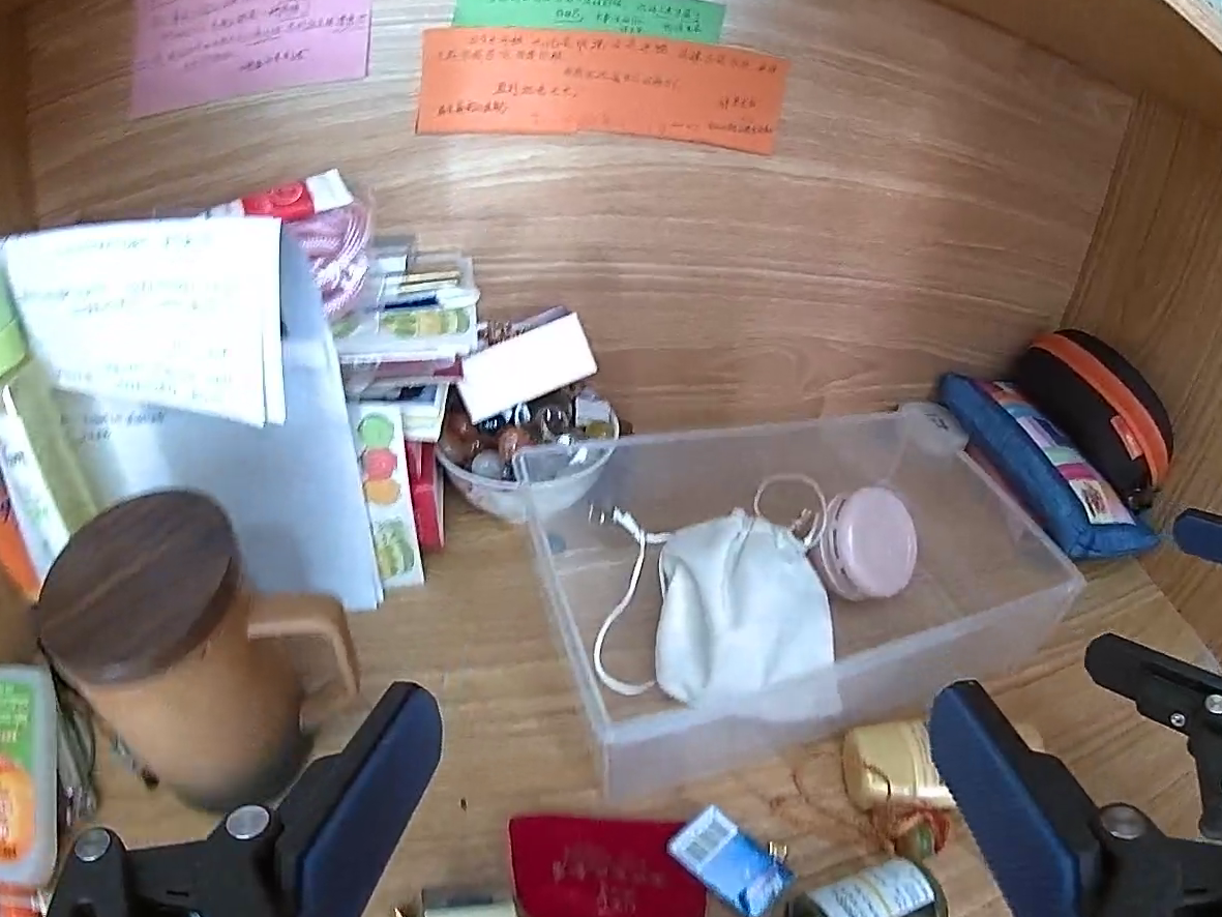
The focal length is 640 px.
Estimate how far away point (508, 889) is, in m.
0.210
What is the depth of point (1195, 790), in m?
0.269
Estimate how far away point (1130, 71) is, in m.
0.274
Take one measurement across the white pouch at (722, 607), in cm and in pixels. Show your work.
Real span ≈ 11.2 cm
Endpoints: (614, 609), (829, 606)
Apparent span = √((829 - 614)² + (609 - 606)²) = 215 px
